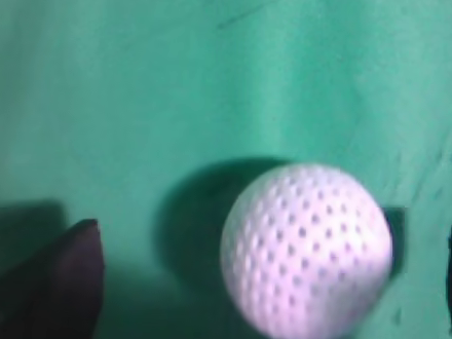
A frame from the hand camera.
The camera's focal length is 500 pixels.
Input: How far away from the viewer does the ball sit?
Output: About 10.9 cm
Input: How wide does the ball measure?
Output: About 3.9 cm
